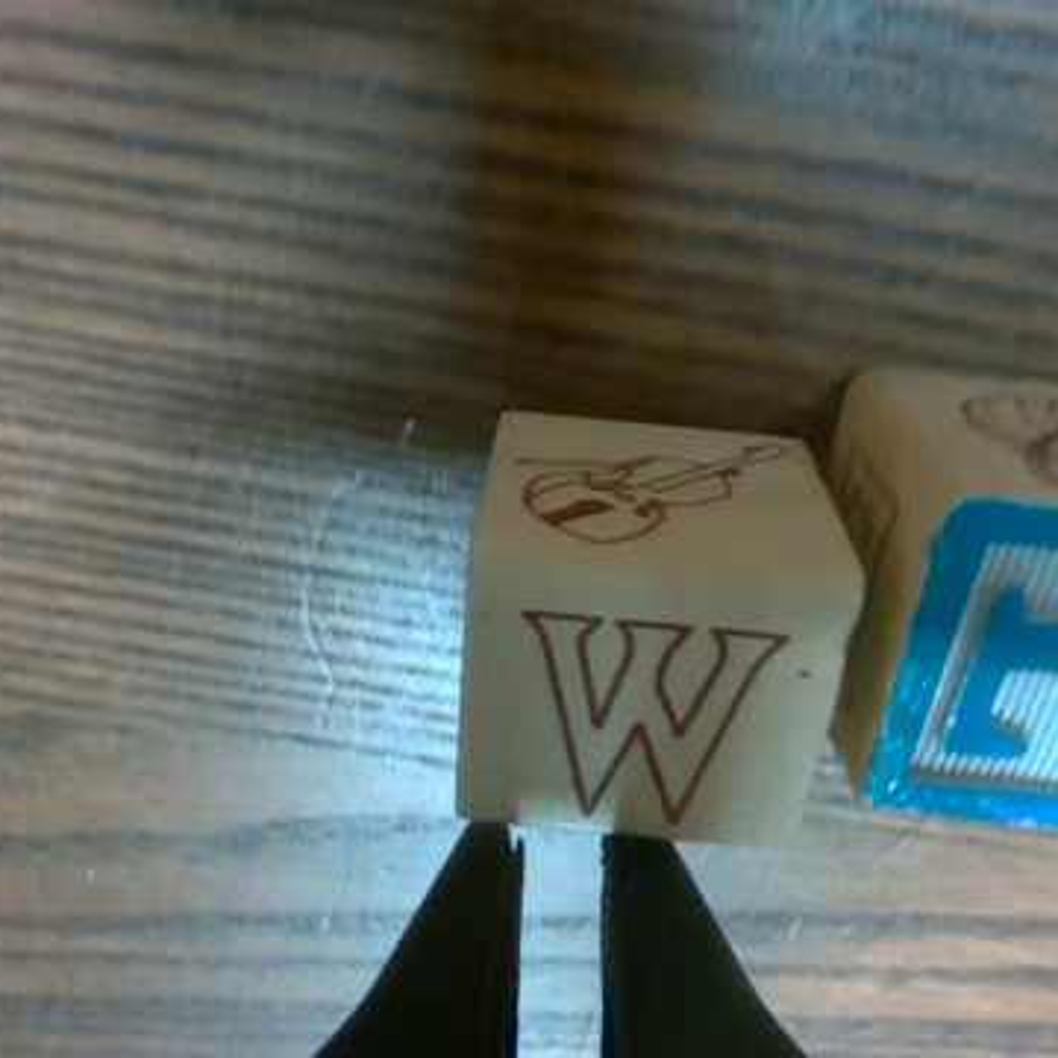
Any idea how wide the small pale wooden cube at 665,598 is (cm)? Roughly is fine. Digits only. 3
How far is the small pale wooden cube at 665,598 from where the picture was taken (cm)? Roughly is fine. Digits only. 7
